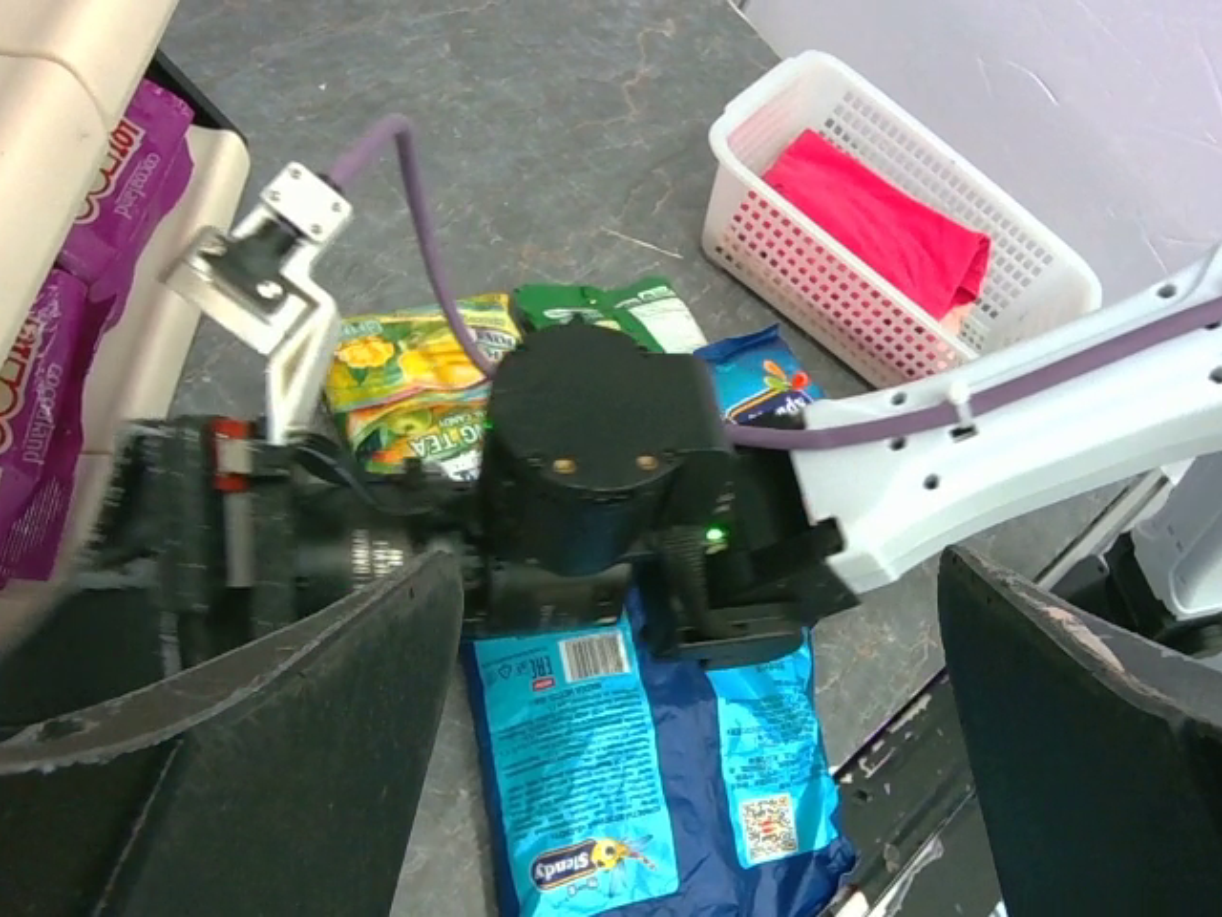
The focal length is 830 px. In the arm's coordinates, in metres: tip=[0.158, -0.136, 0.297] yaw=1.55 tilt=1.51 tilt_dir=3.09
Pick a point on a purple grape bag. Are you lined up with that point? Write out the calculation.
Purple grape bag: at (144, 153)
Spot straight below the gripper: (418, 850)
Gap right in the image ~ -0.200 m
Gap up in the image ~ 0.287 m
Image right, in the arm's axes = (cos(yaw), sin(yaw)) = (cos(1.55), sin(1.55)) = (0.021, 1.000)
Image up, in the arm's axes = (-sin(yaw), cos(yaw)) = (-1.000, 0.021)
Move = gap right * image right + gap up * image up = -0.200 * (0.021, 1.000) + 0.287 * (-1.000, 0.021) = (-0.291, -0.194) m
Goal = tip + move = (0.158, -0.136) + (-0.291, -0.194) = (-0.133, -0.330) m
Distance to move = sqrt((-0.291)**2 + (-0.194)**2) = 0.350 m
Lined up (within 0.02 m)? 0.350 >= 0.02, so no
